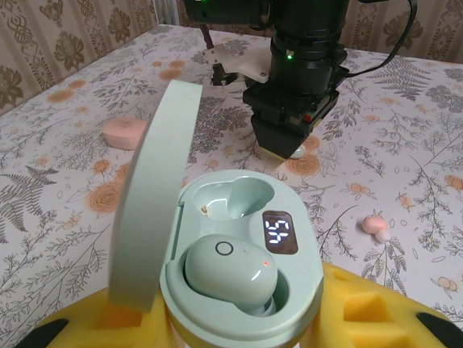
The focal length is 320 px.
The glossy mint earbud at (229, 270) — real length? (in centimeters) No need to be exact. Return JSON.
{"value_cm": 2}

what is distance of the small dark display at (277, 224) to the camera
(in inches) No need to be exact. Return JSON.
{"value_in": 3}

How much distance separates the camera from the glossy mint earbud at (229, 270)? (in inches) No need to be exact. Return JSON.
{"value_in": 3}

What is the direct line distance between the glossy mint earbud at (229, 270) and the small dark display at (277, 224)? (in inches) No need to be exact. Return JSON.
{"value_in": 1}

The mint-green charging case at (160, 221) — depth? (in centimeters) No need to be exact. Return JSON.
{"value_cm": 5}

